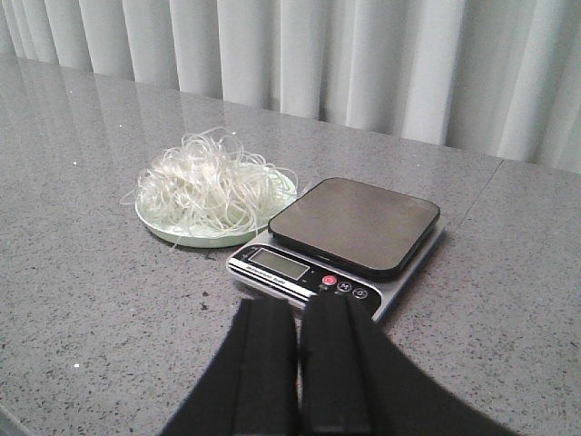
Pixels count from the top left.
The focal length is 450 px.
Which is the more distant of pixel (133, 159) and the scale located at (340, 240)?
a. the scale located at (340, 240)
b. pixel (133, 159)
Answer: b. pixel (133, 159)
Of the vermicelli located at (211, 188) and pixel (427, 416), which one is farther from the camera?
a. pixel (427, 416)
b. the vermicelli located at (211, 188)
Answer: b. the vermicelli located at (211, 188)
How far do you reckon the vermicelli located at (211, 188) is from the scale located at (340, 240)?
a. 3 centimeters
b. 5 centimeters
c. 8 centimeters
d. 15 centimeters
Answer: d. 15 centimeters
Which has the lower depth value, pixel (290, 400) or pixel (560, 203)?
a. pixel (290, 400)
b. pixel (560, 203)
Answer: a. pixel (290, 400)
